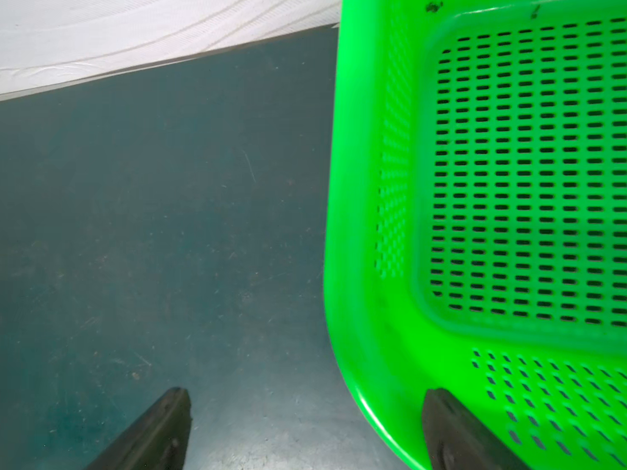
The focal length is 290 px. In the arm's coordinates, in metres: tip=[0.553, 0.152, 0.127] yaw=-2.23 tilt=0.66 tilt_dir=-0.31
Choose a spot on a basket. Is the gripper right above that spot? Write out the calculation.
Basket: at (510, 280)
Where the gripper would land: (338, 347)
Gap right in the picture: about 0.105 m
Gap up in the picture: about 0.043 m
Picture right, in the arm's axes = (cos(yaw), sin(yaw)) = (cos(-2.23), sin(-2.23)) = (-0.612, -0.790)
Picture up, in the arm's axes = (-sin(yaw), cos(yaw)) = (0.790, -0.612)
Move = gap right * picture right + gap up * picture up = 0.105 * (-0.612, -0.790) + 0.043 * (0.790, -0.612) = (-0.030, -0.109) m
Target = tip + move = (0.553, 0.152) + (-0.030, -0.109) = (0.523, 0.043) m
Length of the move = sqrt((-0.030)^2 + (-0.109)^2) = 0.113 m
Lined up (within 0.02 m)? 0.113 >= 0.02, so no
